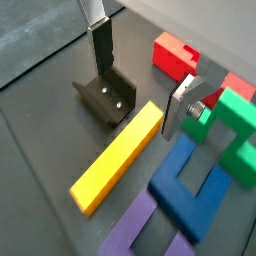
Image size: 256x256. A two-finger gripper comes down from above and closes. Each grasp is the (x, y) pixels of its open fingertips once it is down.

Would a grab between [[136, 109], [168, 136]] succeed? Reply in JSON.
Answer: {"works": false, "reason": "off_balance"}

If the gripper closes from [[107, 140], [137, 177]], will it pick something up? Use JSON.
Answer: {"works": true}

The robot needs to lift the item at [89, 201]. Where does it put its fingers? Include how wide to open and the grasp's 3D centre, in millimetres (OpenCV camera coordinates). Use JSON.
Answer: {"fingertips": [[108, 138], [138, 175]], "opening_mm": 85, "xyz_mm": [-5, 42, 305]}

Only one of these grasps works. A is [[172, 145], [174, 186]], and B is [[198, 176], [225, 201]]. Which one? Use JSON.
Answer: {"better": "B", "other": "finger_hits_object"}

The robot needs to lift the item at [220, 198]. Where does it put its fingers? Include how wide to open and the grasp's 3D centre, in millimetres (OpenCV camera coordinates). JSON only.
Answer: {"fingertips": [[161, 220], [188, 187]], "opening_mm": 69, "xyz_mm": [88, 98, 269]}

